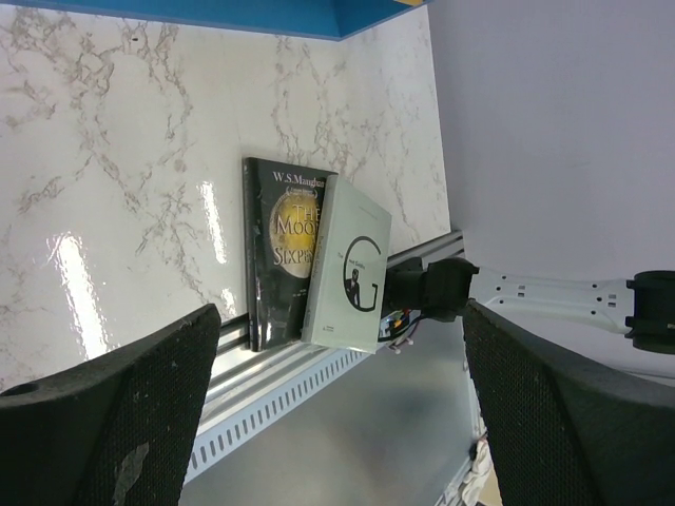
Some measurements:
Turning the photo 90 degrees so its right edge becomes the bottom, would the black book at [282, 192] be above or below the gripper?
above
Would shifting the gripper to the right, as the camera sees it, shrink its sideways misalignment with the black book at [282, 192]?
no
